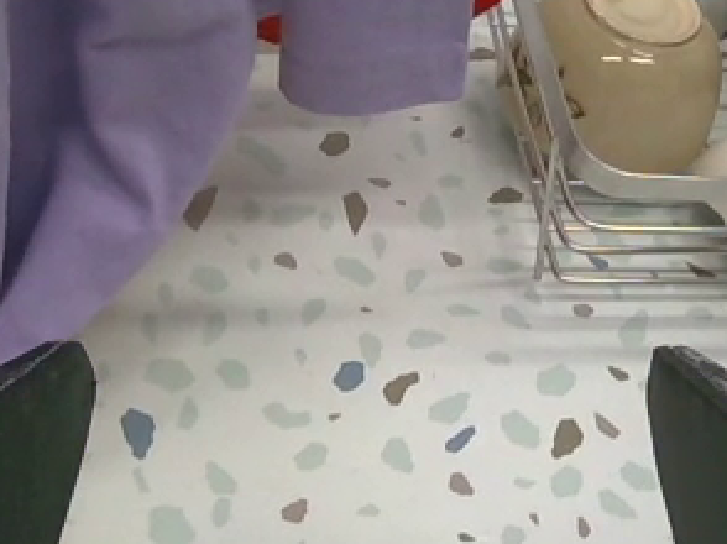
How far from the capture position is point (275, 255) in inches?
17.67

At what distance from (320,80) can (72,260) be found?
0.10 metres

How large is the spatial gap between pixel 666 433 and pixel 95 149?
237mm

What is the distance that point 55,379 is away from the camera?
13.7 centimetres

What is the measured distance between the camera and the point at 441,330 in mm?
436

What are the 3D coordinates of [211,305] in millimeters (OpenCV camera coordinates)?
(-66, 14, 429)

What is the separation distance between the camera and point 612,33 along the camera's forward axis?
0.44 metres

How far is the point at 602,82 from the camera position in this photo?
43.9cm

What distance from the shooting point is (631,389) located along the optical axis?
428 mm

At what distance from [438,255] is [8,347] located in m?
0.20

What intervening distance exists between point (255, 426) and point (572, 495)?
132mm

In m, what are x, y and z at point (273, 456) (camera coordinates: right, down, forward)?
(-0.035, 0.072, 0.391)

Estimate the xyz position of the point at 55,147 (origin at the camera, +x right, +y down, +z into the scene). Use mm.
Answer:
(-102, -42, 326)

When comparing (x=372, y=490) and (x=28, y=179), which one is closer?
(x=28, y=179)

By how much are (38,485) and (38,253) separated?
212 millimetres

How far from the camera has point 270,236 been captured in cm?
45.5

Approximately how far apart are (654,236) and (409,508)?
19.7 centimetres

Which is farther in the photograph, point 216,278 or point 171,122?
point 216,278

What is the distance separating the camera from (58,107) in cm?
31.7

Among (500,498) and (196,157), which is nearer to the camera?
(196,157)

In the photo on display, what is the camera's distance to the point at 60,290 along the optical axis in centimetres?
32.9

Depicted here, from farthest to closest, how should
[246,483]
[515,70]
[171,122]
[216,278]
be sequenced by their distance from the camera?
[515,70] → [216,278] → [246,483] → [171,122]

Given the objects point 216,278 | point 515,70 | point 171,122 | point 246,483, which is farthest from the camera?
point 515,70
